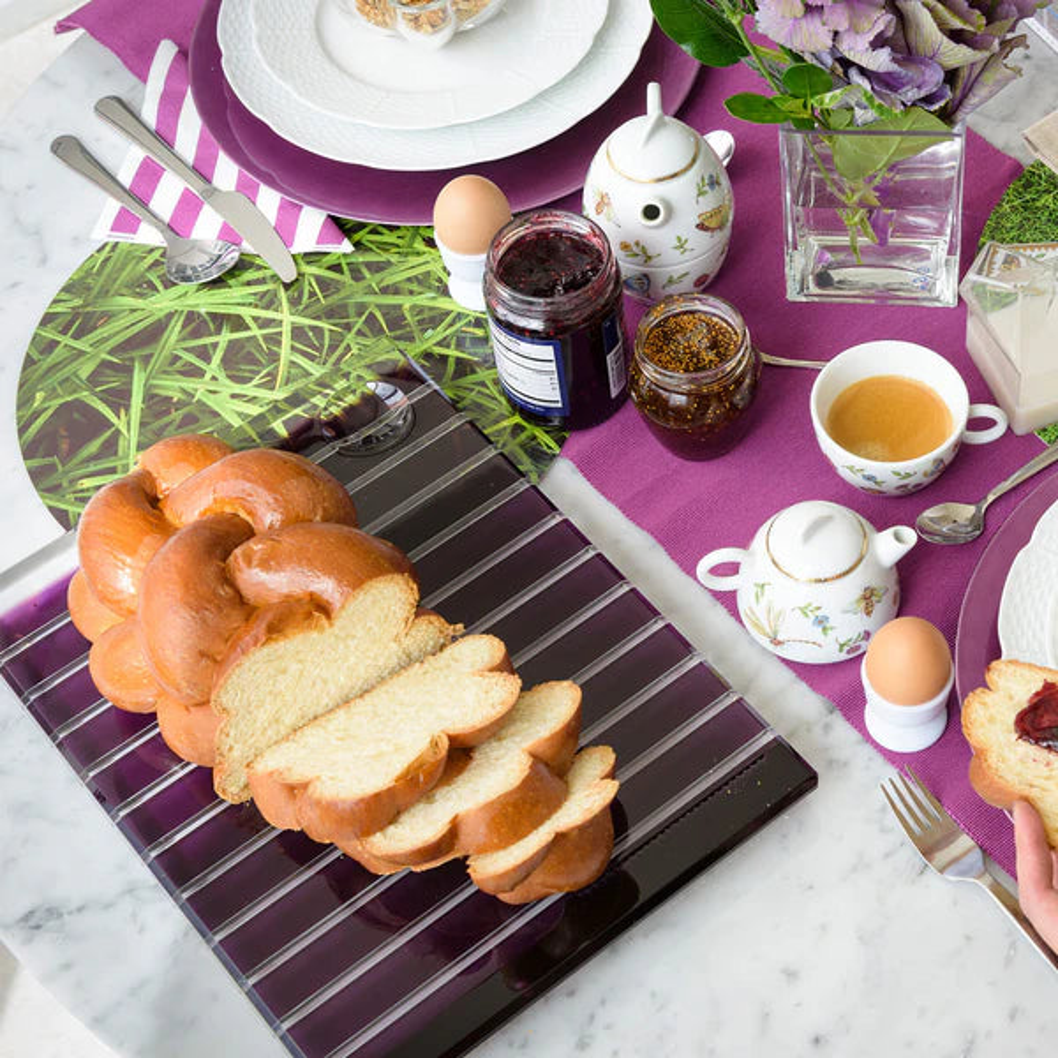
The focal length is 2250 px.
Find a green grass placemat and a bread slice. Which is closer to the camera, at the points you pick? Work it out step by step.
Green grass placemat: pixel (244, 357), depth ≈ 133.5 cm
Bread slice: pixel (387, 745), depth ≈ 109.8 cm
Comparison: 109.8 < 133.5
Closer: bread slice
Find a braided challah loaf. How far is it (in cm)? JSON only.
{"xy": [328, 674], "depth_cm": 112.5}
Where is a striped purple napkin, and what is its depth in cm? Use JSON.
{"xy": [210, 164], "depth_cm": 140.0}
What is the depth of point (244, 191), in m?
1.39
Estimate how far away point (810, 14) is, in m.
1.08
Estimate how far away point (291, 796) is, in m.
1.10
